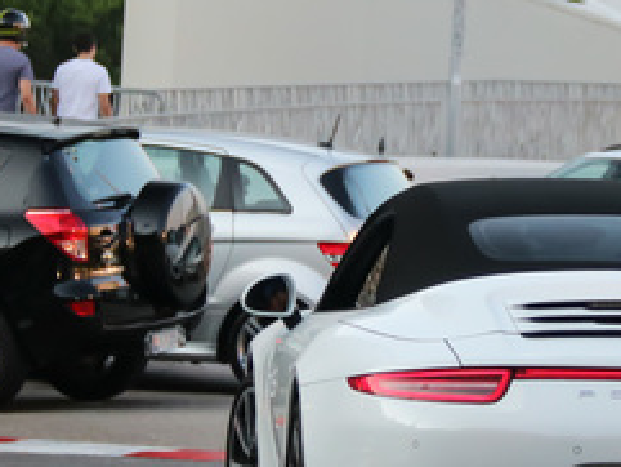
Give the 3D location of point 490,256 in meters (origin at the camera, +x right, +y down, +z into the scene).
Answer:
(0.50, 0.06, 7.55)

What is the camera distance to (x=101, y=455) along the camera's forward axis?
1283 centimetres

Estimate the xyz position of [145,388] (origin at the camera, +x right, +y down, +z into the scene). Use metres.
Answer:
(-1.06, 1.00, 17.61)

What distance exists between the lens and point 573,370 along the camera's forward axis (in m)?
6.63

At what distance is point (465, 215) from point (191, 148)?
992 centimetres

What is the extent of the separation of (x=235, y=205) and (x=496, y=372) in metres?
10.8

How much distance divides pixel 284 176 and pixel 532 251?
9764 mm

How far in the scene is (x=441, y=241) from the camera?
7589mm

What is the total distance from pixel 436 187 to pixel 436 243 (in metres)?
0.56

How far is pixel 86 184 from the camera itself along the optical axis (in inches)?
588

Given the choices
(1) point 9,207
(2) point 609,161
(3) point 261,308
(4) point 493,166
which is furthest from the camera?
(4) point 493,166

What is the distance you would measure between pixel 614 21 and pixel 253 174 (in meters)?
31.6

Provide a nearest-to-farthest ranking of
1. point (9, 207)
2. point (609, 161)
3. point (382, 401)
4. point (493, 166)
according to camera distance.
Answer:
point (382, 401) < point (9, 207) < point (609, 161) < point (493, 166)

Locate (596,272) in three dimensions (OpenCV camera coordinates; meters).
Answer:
(0.76, 0.10, 7.23)

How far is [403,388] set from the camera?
6776mm

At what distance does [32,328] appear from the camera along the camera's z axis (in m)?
14.7

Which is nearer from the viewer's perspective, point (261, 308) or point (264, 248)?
point (261, 308)

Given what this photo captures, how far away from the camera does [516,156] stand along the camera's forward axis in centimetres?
4179

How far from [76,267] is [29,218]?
0.37 meters

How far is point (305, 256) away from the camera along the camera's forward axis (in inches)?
677

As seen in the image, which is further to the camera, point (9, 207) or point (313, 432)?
point (9, 207)

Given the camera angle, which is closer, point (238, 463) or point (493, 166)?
point (238, 463)

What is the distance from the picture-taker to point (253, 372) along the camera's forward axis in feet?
28.4
